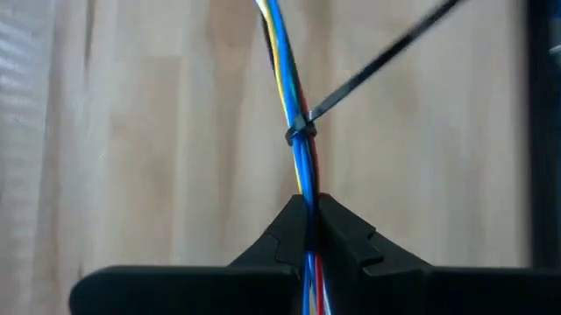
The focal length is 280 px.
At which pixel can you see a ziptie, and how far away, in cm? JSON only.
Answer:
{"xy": [378, 59], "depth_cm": 15.2}

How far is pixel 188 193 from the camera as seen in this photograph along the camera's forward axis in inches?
6.31

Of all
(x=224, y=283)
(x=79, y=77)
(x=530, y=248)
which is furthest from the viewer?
(x=79, y=77)

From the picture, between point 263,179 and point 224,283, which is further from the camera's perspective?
point 263,179

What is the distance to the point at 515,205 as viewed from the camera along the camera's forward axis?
14.1 cm

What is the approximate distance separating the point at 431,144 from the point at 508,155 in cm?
3.8

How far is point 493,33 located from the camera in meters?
0.15

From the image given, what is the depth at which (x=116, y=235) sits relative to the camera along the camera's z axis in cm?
16.4

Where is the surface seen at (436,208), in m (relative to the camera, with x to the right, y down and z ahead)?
(0.079, 0.025, 0.145)

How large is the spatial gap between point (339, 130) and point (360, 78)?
3.1cm

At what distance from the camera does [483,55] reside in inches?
5.75

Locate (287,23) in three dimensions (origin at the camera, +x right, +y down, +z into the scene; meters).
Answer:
(0.003, -0.077, 0.158)

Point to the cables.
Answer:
(294,100)

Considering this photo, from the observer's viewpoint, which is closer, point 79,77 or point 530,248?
point 530,248

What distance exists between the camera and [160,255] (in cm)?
16.0

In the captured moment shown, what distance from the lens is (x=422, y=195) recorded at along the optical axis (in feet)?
0.48

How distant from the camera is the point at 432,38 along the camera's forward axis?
0.15 m

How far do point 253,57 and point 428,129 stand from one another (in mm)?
102

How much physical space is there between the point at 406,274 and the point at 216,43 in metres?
0.16
